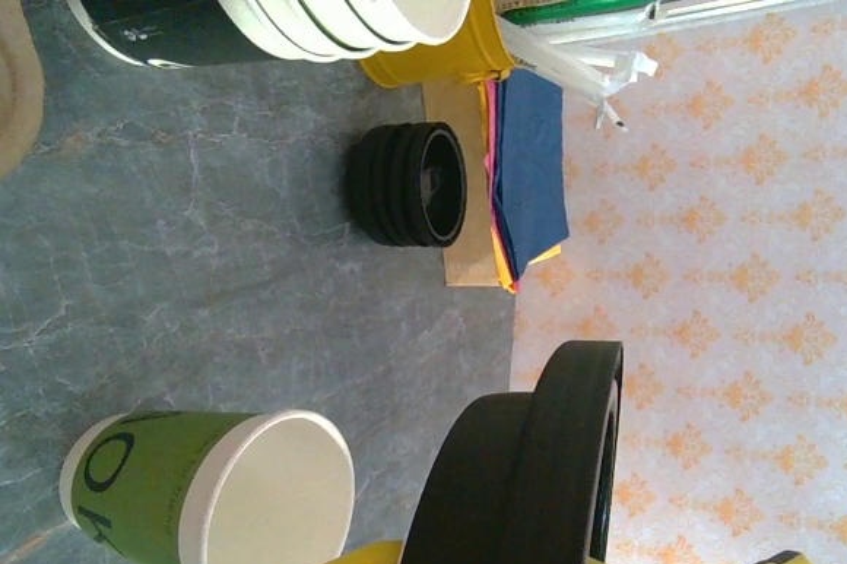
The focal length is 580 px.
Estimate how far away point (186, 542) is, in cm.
20.1
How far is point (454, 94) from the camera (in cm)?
49.5
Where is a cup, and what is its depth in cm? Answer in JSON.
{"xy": [228, 504], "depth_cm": 21.7}
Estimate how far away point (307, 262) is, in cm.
39.5
